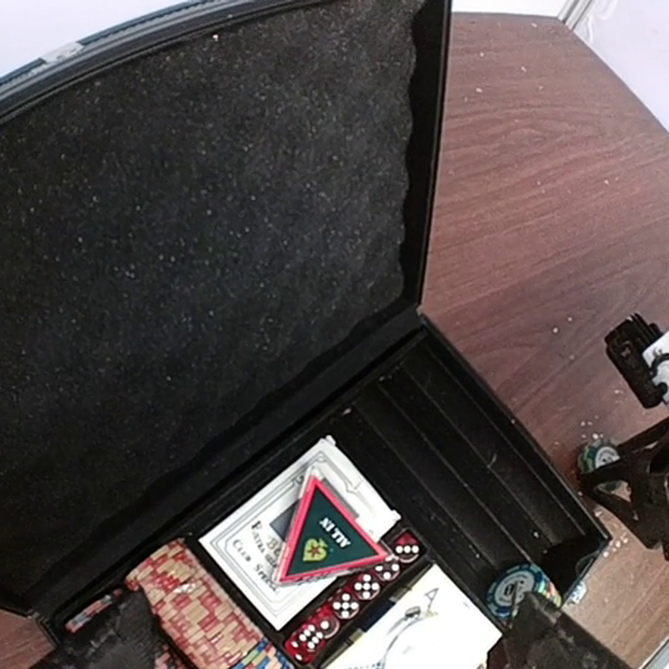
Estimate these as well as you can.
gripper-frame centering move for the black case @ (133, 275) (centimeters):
6.9 to the left, 5.0 up
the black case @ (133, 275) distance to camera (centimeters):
16.0
